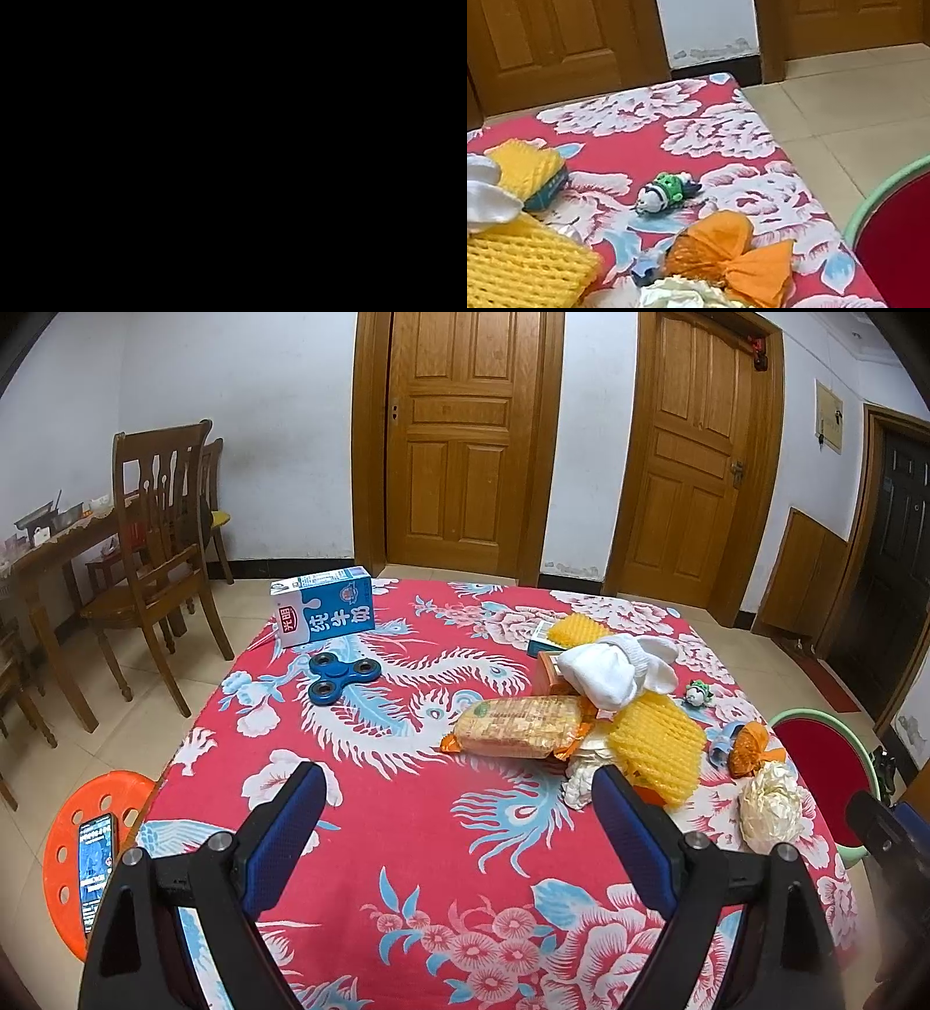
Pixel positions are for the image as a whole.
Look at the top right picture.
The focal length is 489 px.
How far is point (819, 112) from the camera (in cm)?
164.4
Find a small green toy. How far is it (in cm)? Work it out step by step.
Position in the image: (667, 191)
Endpoints: (636, 214), (689, 176)
Span in pixels = sqrt((689 - 636)^2 + (214 - 176)^2) = 65 px
Real span: about 4.7 cm
Depth = focal length * real span / span in pixels = 489 * 4.7 / 65 = 35.4 cm
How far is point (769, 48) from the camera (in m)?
1.843
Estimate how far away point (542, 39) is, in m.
1.959
